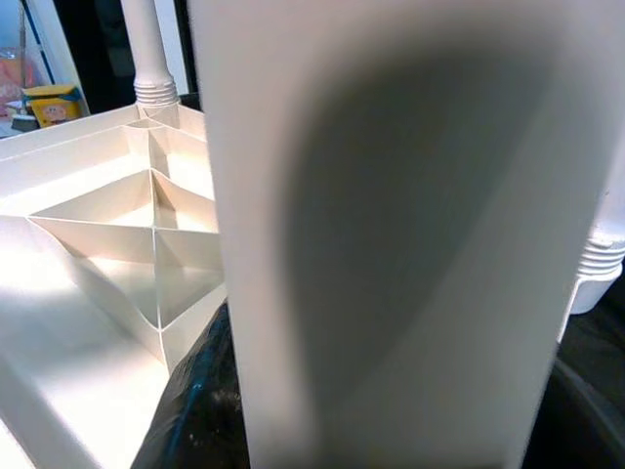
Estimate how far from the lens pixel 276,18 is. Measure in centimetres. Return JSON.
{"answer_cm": 3.9}
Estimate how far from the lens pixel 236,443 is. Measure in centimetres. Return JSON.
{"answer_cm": 6.1}
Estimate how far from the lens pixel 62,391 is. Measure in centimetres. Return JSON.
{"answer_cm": 18.2}
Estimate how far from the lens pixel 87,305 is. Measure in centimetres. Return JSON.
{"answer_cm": 23.2}
